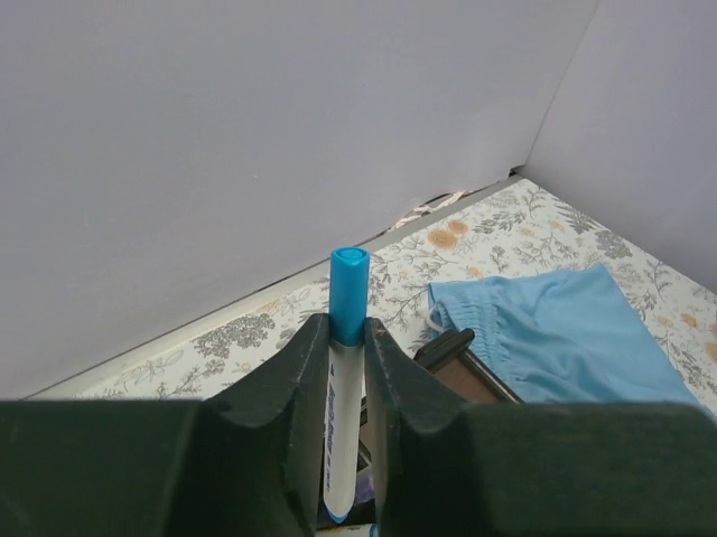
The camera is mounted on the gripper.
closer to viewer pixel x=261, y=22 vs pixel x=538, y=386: pixel x=261, y=22
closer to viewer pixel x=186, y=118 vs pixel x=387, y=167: pixel x=186, y=118
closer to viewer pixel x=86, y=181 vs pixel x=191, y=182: pixel x=86, y=181
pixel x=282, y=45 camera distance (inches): 13.9
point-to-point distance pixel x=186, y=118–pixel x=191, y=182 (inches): 2.3
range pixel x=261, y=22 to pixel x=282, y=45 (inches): 1.1
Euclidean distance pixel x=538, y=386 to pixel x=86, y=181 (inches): 15.8
